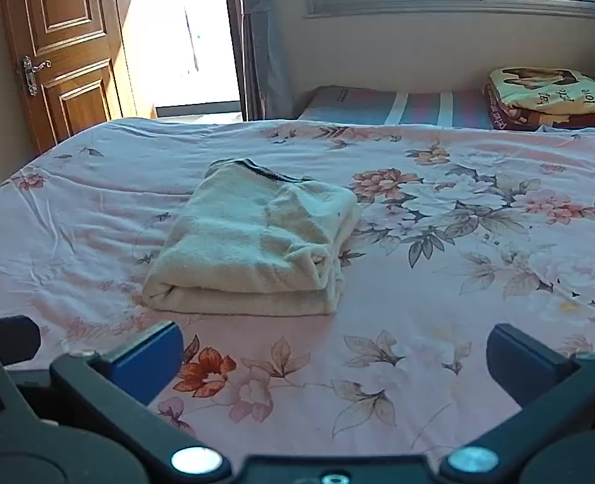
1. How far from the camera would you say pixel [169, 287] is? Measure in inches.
17.6 inches
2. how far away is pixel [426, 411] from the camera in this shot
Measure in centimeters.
31.6 centimeters
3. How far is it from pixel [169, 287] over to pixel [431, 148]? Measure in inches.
18.5 inches
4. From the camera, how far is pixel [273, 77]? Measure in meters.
2.089 meters
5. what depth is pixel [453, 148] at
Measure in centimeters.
69.8 centimeters
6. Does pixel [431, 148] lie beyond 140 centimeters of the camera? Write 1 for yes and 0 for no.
0
